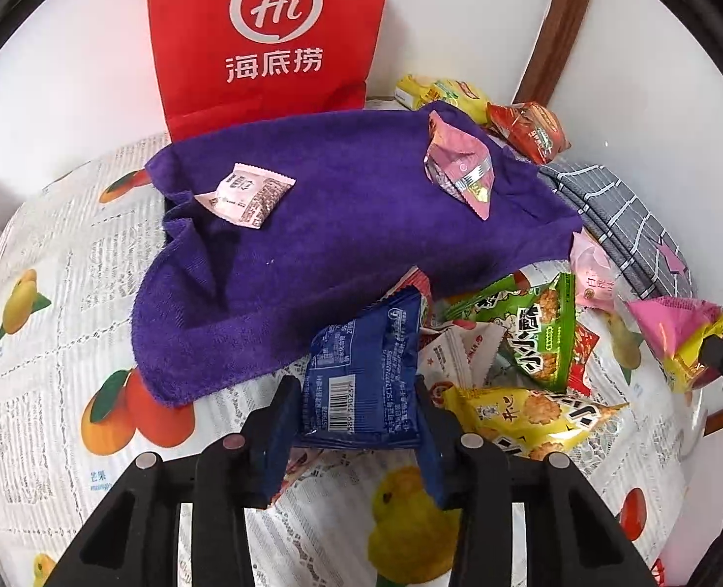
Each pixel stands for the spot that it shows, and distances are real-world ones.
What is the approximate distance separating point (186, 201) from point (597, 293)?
33.1 cm

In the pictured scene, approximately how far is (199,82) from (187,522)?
13.09 inches

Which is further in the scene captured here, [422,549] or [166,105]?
[166,105]

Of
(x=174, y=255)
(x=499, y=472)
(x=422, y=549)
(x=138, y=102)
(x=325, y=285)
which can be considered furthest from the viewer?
(x=138, y=102)

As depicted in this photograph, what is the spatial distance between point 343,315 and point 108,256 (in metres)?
0.196

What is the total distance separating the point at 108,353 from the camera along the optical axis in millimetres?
136

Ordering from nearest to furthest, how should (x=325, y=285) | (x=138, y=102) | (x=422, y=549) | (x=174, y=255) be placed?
(x=422, y=549)
(x=174, y=255)
(x=325, y=285)
(x=138, y=102)

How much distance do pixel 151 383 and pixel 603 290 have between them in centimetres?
34.1

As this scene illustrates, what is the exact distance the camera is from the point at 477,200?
0.781 feet

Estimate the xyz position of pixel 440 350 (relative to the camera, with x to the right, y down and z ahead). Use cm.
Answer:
(3.6, 2.6, 13.3)

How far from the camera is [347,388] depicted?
10.9 centimetres

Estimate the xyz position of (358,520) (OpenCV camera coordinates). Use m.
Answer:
(-0.001, 0.106, 0.114)

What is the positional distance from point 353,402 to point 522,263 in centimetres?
18.1

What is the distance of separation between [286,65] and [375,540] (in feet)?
1.216

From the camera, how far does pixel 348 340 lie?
0.120 metres

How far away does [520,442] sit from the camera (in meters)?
0.108

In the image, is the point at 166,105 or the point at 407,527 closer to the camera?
the point at 407,527

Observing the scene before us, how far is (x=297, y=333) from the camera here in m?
0.139

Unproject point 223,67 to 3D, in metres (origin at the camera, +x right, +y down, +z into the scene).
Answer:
(-0.124, -0.211, 0.200)

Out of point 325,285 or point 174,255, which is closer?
point 174,255

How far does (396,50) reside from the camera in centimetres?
35.9

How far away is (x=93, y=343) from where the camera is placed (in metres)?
0.136

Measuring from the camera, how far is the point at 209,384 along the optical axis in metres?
0.132
